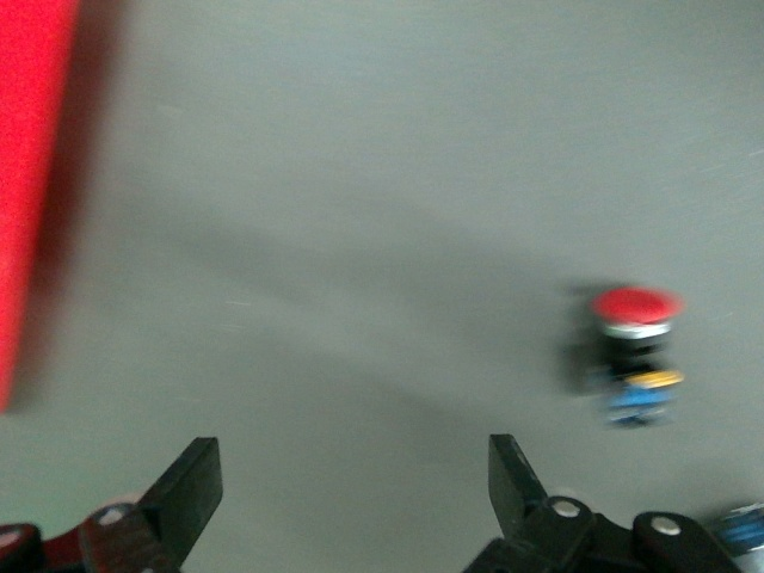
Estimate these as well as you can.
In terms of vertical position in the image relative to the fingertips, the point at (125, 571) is further down.
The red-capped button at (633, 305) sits 188 millimeters from the gripper's fingertips.
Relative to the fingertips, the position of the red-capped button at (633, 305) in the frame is higher.
